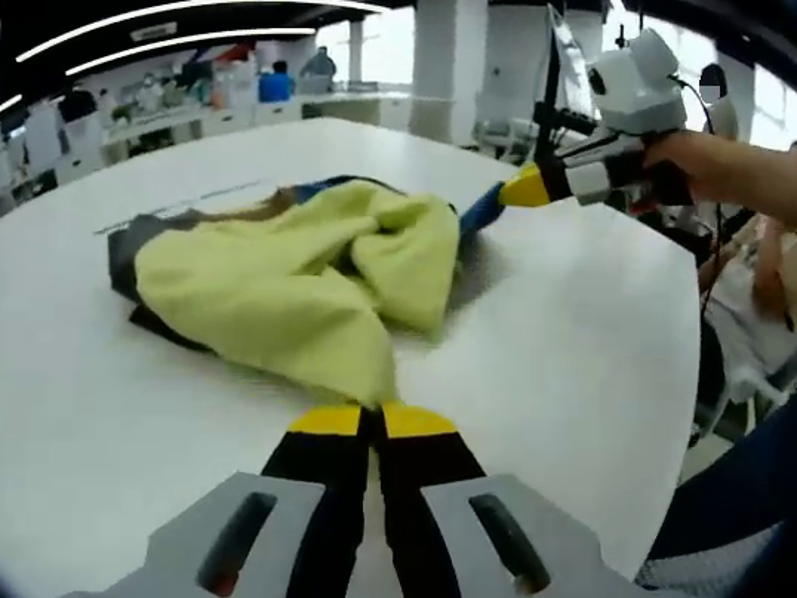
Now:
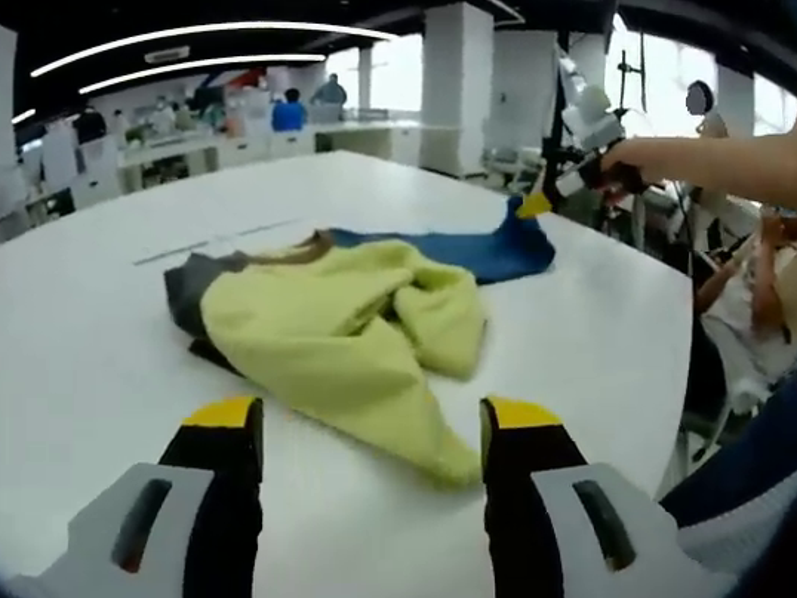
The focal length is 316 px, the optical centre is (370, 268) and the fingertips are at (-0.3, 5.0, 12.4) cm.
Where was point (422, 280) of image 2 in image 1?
[387, 225]
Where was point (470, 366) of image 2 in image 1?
[437, 323]
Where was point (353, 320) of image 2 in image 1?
[302, 271]
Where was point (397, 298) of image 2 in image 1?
[355, 246]
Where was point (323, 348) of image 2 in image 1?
[265, 303]
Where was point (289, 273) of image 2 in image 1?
[243, 229]
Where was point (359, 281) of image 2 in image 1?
[314, 233]
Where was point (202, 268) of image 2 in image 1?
[145, 228]
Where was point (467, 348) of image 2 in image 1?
[432, 298]
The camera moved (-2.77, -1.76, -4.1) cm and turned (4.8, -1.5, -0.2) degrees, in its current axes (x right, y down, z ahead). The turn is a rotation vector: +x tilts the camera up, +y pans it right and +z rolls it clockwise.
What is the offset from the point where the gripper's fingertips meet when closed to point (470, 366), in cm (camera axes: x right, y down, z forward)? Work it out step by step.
Same point in image 1: (437, 323)
Lens distortion: too large to triangulate
Depth ≈ 22.4 cm
Right of the camera ≈ 7.6 cm
Down from the camera ≈ 7.5 cm
Offset = (right, down, depth) − fingertips = (7.6, 7.5, 22.4) − (-0.3, 5.0, 12.4) = (7.9, 2.5, 10.0) cm
Would the fingertips close on that exact spot? no
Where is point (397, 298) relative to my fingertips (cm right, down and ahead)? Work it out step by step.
Same point in image 1: (355, 246)
Lens distortion: small
Without the rotation = (355, 246) rotated by (-4.8, 1.5, 0.2) degrees = (363, 272)
Parallax in x = 363 − 397 = -34 px
Pixels from centre = 363 − 370 = -7 px
Depth = (focal length × move right − pixels from centre × move ahead) / parallax = (316 × (-2.77) − (-7) × (-4.1)) / (-34) = (-875.32 − 28.7) / (-34) = -904.02 / (-34) = 26.6 cm
Right of the camera = (x − centre x) × depth / focal length = (397 − 370) × 26.6 / 316 = 2.3 cm
Down from the camera = (y − centre y) × depth / focal length = (298 − 268) × 26.6 / 316 = 2.5 cm
Offset = (right, down, depth) − fingertips = (2.3, 2.5, 26.6) − (-0.3, 5.0, 12.4) = (2.6, -2.5, 14.2) cm
Would the fingertips close on that exact spot? no
